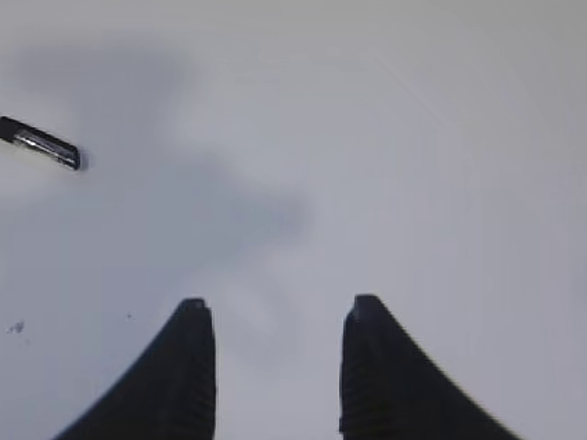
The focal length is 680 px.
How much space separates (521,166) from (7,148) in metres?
0.303

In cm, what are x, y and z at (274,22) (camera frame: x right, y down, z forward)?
(-1.2, -12.3, 41.7)

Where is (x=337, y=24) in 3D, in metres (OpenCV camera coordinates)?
(0.028, -0.124, 0.423)

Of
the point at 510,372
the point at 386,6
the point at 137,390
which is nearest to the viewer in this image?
the point at 137,390

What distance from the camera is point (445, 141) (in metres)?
0.416

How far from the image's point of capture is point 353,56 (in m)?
0.420

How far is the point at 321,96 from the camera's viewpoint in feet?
1.350

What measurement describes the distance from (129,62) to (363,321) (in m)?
0.330

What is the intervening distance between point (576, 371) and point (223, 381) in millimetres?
201

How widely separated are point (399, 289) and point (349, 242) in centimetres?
3.9

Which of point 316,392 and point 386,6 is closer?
point 316,392

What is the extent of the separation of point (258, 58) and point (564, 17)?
206mm

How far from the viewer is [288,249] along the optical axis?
0.390 m

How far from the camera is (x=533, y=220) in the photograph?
41.4 centimetres

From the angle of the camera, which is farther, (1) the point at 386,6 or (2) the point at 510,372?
(1) the point at 386,6

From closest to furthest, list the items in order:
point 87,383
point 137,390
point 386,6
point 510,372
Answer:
point 137,390 < point 87,383 < point 510,372 < point 386,6

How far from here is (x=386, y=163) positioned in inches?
16.08

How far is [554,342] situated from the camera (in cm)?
40.1

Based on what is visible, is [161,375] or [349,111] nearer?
[161,375]

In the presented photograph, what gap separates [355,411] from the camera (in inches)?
4.26

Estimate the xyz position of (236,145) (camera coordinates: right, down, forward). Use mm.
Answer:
(-34, -44, 398)

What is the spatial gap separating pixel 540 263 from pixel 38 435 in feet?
0.962

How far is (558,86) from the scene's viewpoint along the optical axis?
434 mm
